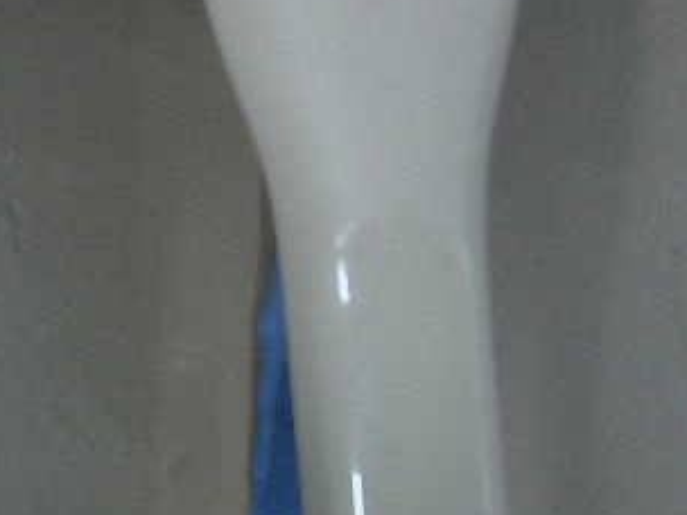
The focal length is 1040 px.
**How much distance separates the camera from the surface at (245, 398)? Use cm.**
18.1

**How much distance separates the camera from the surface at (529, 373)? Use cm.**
18.7

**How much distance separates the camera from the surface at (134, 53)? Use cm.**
16.1

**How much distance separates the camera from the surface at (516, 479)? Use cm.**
19.3

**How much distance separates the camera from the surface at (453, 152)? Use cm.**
12.4

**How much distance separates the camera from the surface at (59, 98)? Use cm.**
16.1

